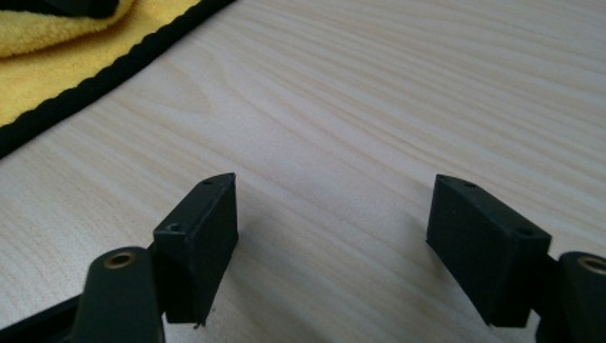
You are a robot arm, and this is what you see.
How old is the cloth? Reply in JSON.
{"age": null, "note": "can't tell the age from a photo"}
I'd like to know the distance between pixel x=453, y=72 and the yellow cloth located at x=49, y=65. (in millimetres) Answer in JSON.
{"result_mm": 191}
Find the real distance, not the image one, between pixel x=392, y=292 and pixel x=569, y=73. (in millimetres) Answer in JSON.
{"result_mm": 140}
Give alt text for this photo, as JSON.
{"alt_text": "Two black gripper jaws over a pale wood-grain surface, with a black-edged yellow cloth in the corner"}
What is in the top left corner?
It is a fuzzy yellow cloth with a black edge.
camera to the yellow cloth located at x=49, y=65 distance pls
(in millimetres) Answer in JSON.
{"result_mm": 144}
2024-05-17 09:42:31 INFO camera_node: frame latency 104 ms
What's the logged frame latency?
104 ms
